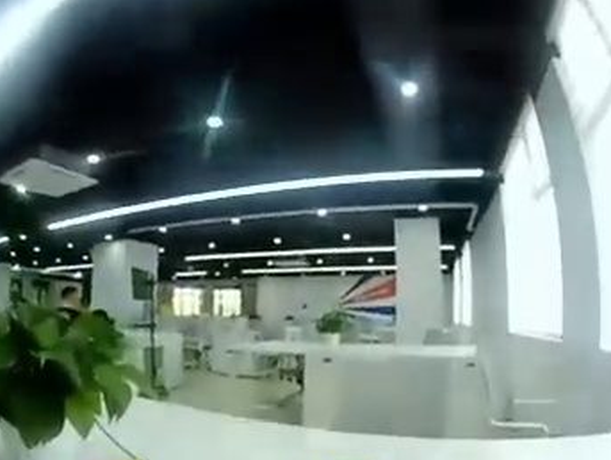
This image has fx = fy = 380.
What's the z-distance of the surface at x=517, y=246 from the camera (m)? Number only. 3.371
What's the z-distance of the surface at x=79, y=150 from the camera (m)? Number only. 3.349
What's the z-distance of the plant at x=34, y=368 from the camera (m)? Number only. 0.399
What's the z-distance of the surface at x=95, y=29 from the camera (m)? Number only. 1.989
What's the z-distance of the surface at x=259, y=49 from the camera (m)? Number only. 2.454
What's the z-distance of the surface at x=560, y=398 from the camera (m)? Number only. 1.803
